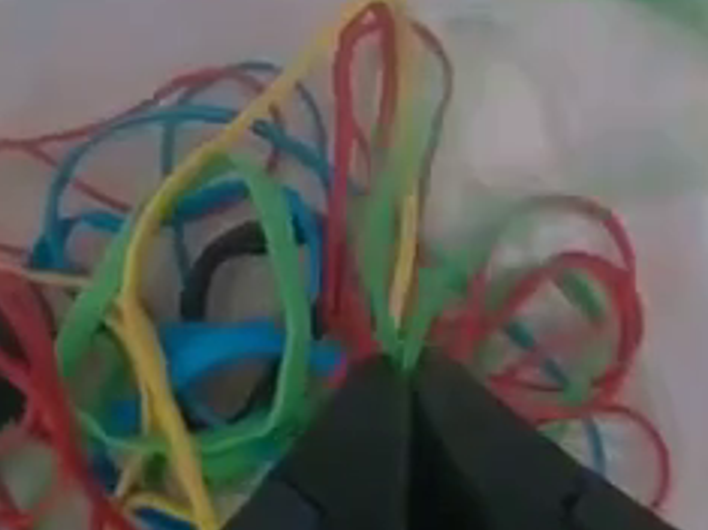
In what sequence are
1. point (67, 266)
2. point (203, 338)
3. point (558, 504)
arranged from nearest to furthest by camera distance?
point (558, 504)
point (203, 338)
point (67, 266)

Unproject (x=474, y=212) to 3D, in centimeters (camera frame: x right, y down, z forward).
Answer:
(2.6, -1.1, 21.3)

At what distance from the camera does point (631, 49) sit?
21.3cm

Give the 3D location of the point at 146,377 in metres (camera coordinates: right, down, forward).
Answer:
(-0.040, 0.022, 0.185)

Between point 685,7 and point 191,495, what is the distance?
0.474 feet

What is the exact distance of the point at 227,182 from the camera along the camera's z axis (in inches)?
7.84

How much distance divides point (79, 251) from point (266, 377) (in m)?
0.055

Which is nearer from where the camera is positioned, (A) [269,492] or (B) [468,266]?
(A) [269,492]

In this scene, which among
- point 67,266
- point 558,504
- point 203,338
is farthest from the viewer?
point 67,266

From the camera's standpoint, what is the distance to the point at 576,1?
0.214m

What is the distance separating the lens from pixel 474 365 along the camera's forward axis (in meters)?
0.209

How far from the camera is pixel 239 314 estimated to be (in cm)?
19.8

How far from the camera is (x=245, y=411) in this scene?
0.191 meters

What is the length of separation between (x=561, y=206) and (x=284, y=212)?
0.063 m

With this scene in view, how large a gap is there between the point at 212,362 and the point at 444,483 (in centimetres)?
11.0

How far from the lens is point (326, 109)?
213 millimetres

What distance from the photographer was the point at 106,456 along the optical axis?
7.68 inches

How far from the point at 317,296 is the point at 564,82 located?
0.243 feet

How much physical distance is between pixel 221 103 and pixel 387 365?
129 mm

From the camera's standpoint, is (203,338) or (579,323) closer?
(203,338)

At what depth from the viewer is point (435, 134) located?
214mm

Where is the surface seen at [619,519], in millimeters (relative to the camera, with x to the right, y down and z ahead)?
(18, 18, 70)

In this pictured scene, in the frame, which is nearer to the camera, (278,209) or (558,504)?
(558,504)
